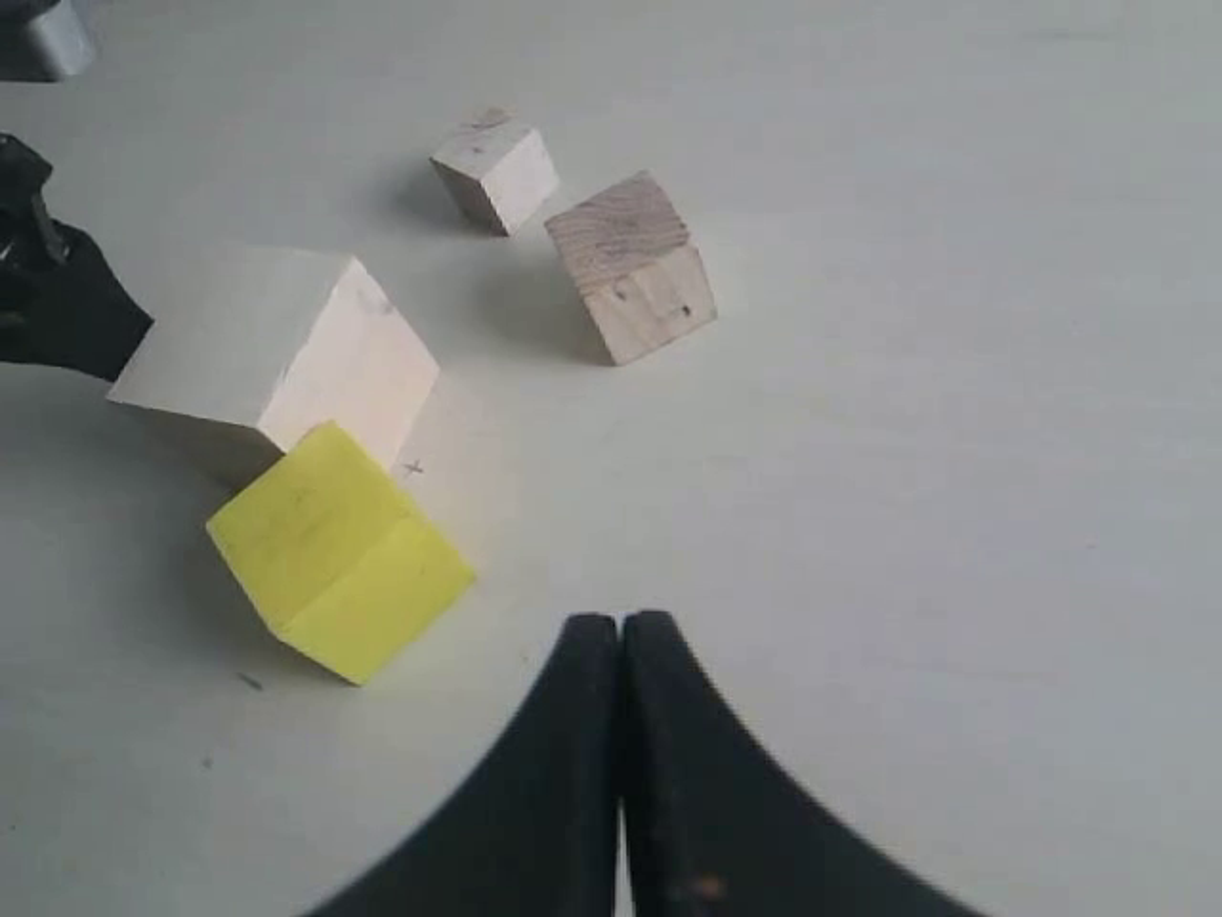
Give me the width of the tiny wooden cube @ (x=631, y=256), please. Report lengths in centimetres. I'd say 4.7 cm.
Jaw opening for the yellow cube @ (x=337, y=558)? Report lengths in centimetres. Somewhere near 8.1 cm.
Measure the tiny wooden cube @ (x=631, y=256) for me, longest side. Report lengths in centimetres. Somewhere around 6.6 cm.
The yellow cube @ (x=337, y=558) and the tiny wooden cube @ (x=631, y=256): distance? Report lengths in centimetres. Straight line: 15.7 cm.
